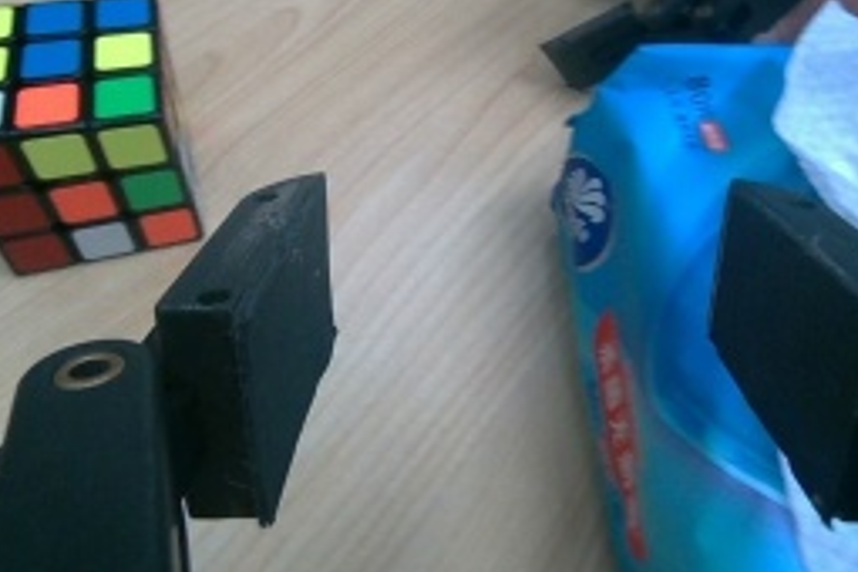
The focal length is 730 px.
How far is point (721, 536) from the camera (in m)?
0.133
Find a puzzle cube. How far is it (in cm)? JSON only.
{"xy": [55, 139], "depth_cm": 18.5}
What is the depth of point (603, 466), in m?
0.183
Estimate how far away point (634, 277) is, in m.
0.178
